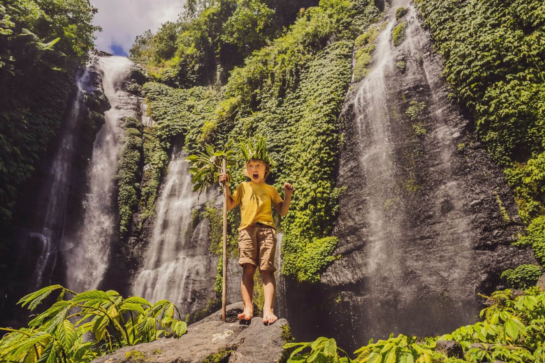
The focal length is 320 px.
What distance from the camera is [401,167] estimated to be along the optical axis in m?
7.91

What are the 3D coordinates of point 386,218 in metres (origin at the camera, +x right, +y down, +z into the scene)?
(2.69, 0.86, 7.58)

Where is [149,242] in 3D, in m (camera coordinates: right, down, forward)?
(-4.28, 2.13, 11.20)

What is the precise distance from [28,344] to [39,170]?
37.8 ft

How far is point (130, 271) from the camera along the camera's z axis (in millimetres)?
10719

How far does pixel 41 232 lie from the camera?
1034 centimetres

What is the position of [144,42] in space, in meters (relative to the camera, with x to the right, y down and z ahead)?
(-8.18, -8.86, 20.59)

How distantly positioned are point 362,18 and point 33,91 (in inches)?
493

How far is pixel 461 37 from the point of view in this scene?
8242 mm

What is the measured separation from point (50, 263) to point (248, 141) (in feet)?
31.0

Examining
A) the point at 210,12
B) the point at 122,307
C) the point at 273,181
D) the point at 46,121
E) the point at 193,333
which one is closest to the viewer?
the point at 122,307

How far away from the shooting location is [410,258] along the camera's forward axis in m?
6.97

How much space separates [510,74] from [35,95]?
1480 centimetres

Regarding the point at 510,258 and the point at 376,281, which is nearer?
the point at 510,258

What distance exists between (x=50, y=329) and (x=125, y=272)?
978 centimetres

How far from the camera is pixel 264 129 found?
1062cm

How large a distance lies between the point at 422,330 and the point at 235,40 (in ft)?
44.6

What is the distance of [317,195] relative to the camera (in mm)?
8398

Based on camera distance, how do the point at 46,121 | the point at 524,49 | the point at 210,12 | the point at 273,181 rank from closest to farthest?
the point at 524,49 → the point at 273,181 → the point at 46,121 → the point at 210,12

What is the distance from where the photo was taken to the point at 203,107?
580 inches

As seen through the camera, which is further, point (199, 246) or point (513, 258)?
point (199, 246)

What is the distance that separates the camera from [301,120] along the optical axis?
990 cm

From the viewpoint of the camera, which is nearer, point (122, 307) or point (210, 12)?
point (122, 307)
